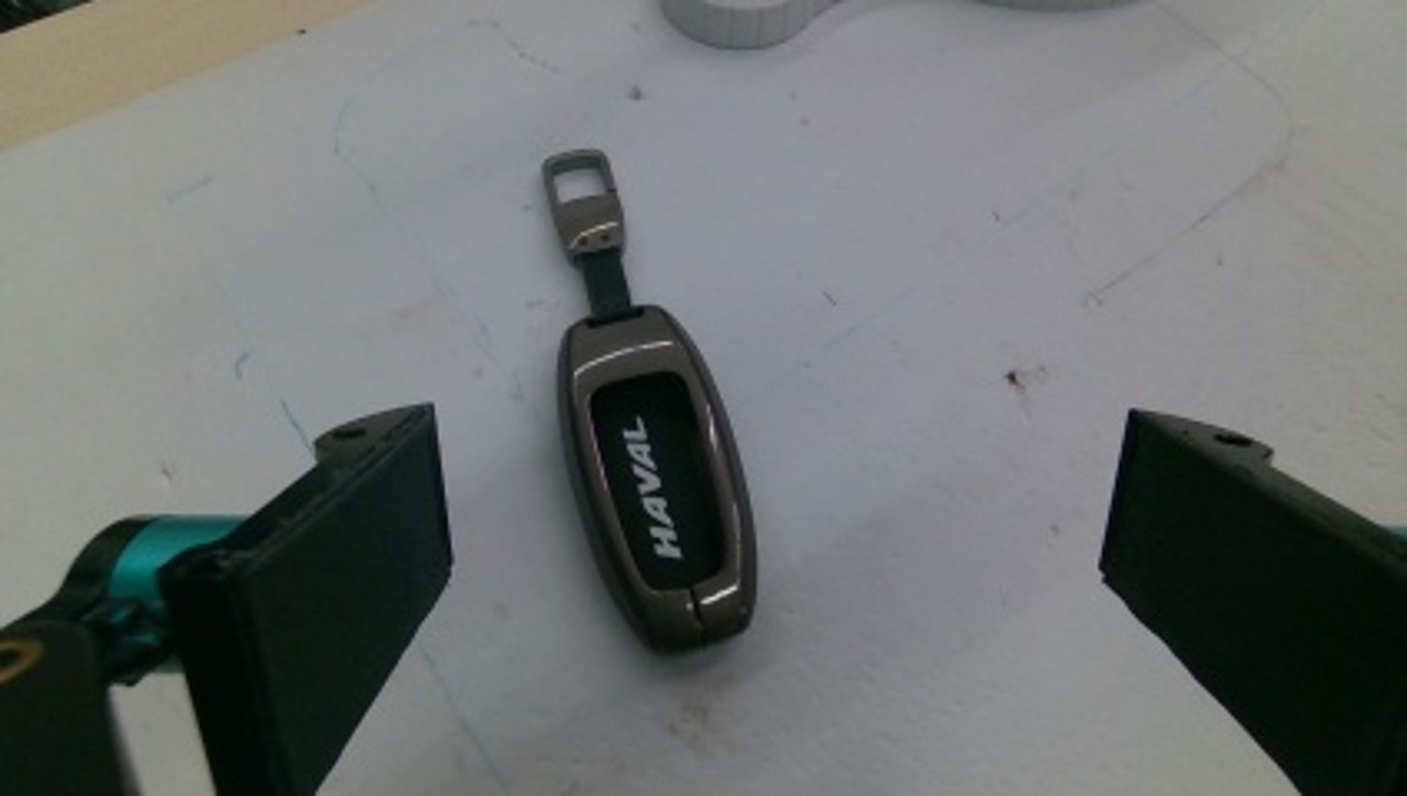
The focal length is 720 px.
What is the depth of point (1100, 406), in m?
0.204
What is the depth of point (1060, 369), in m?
0.208
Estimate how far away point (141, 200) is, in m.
0.223
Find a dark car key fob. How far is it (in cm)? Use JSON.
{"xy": [648, 436], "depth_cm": 17.9}
